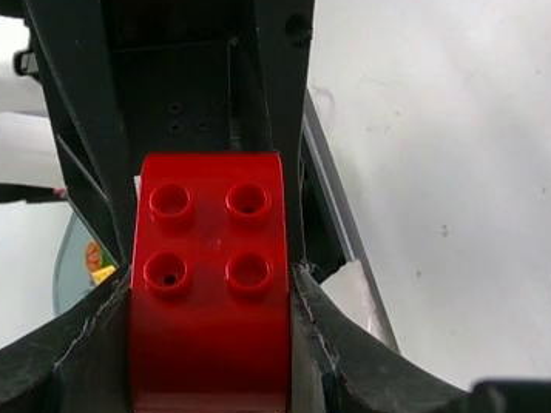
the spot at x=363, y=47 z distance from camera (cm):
57.7
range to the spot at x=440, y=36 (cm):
49.1
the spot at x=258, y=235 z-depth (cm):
12.7
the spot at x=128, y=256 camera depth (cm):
16.7
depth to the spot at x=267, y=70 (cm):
17.2
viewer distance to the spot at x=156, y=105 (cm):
20.1
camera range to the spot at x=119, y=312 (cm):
10.9
